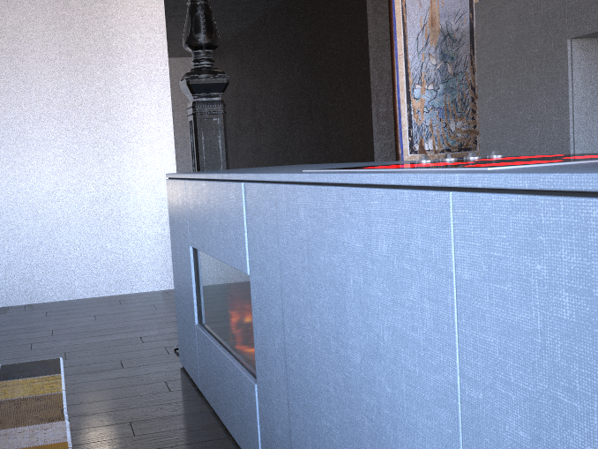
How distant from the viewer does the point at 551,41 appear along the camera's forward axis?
14.7 feet

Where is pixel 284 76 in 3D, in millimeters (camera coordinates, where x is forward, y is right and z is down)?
(7890, -149, -1491)

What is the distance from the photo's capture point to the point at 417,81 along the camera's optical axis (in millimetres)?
5948

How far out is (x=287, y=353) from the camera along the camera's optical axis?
1770mm

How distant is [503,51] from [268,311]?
3549mm

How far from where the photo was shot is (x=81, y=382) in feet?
10.5

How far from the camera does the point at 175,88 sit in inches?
443

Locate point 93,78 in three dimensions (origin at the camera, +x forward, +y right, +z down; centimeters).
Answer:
(526, -139, -100)

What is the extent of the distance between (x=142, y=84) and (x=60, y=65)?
1.83ft

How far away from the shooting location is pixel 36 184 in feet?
17.0

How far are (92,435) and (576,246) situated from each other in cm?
213

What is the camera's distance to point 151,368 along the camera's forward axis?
3.38m

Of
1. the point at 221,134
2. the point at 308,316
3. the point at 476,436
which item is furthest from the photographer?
the point at 221,134

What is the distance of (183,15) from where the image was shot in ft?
26.6

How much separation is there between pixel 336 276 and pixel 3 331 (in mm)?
3443

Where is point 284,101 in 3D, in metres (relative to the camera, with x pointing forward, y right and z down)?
(7.96, -0.15, -1.25)

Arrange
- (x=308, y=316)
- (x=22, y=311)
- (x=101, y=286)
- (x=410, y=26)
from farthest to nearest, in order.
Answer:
(x=410, y=26) → (x=101, y=286) → (x=22, y=311) → (x=308, y=316)

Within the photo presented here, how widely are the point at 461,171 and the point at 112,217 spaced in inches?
180

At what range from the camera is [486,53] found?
5.12 metres

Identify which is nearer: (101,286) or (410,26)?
(101,286)

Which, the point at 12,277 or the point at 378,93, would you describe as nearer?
the point at 12,277

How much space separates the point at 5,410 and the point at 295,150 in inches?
205

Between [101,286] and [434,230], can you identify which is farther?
[101,286]
